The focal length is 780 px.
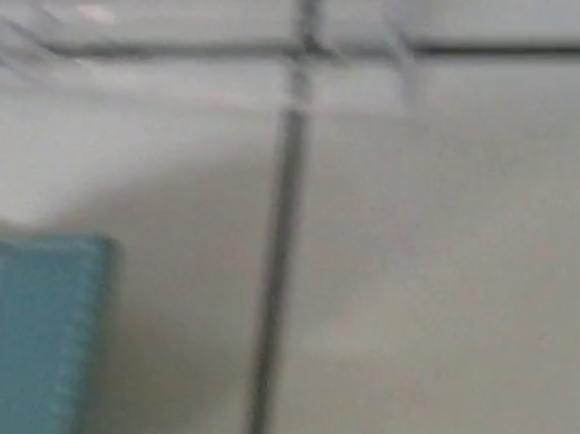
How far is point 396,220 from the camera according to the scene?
175 millimetres

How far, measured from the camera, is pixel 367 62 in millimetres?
184

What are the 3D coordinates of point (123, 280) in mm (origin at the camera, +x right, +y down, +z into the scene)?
(-40, 15, 186)

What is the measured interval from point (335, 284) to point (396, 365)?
2.2 centimetres

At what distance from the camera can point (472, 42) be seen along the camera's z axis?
7.06 inches

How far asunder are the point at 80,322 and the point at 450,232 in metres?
0.083

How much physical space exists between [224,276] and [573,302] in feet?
0.239

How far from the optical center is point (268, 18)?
0.629ft

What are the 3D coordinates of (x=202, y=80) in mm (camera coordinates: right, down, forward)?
(-22, -34, 193)

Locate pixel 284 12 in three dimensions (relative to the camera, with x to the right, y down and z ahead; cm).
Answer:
(-0.2, -4.9, 19.1)

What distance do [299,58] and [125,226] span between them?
0.191ft

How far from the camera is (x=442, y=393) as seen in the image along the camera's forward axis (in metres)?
0.166

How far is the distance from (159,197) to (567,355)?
0.095m

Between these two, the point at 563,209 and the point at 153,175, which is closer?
the point at 563,209

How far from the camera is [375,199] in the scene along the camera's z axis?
0.581 ft

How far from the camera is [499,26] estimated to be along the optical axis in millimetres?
179

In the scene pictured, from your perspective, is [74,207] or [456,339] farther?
[74,207]

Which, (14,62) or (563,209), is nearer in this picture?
(563,209)

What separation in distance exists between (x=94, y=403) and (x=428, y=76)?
0.108 m

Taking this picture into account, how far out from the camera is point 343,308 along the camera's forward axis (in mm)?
174

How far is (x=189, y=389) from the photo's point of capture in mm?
177
